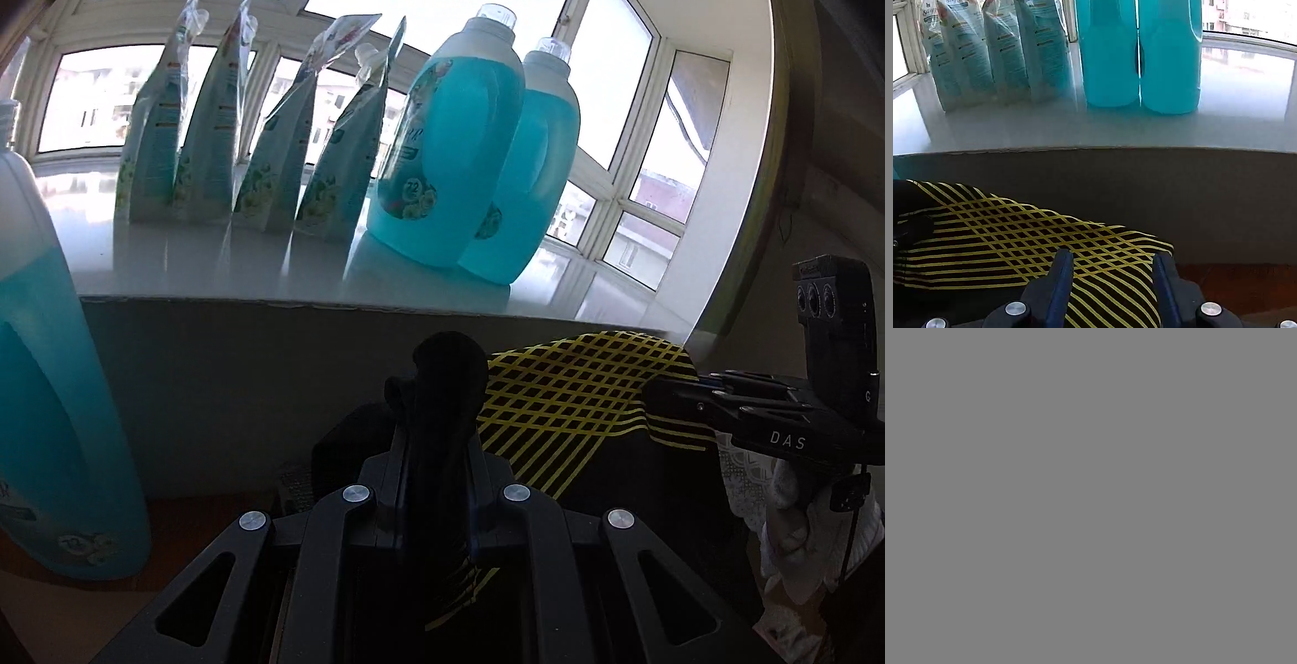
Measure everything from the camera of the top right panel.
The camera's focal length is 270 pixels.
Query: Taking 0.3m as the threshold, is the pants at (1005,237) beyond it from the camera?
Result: no
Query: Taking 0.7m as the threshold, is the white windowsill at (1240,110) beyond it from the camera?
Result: no
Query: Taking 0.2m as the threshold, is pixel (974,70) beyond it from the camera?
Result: yes
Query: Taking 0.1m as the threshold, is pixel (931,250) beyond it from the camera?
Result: yes
